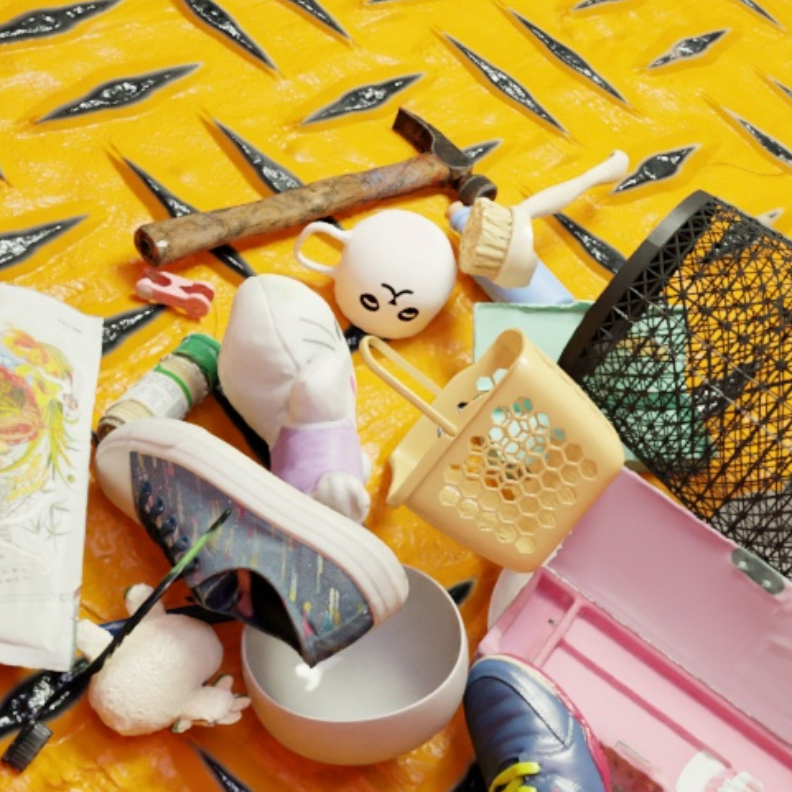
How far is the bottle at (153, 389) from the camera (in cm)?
101.2
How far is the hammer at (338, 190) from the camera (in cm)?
118.8
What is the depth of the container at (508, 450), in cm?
96.7
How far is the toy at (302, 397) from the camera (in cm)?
98.6
